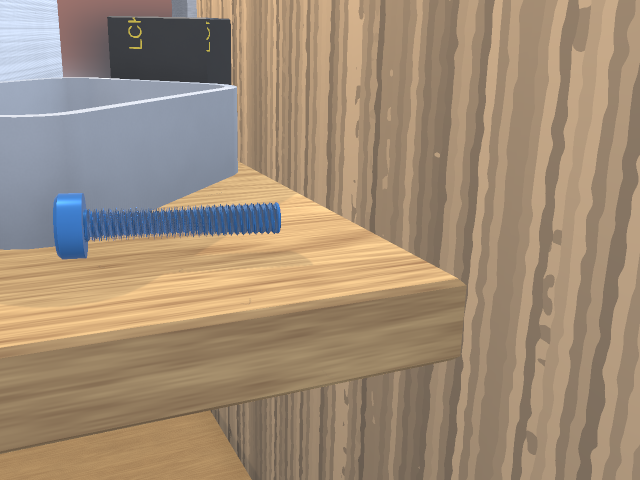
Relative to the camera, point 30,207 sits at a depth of 24.9 cm.
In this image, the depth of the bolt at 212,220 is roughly 24.9 cm.
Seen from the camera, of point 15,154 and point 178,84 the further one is point 178,84.
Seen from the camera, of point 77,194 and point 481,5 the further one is point 481,5.
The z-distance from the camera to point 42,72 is 68.4 cm.
